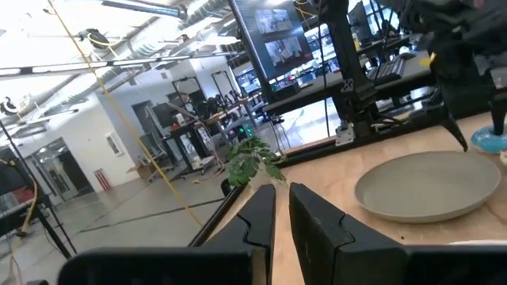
- the empty grey plate at 428,186 distance from fingertips: 40.0 centimetres
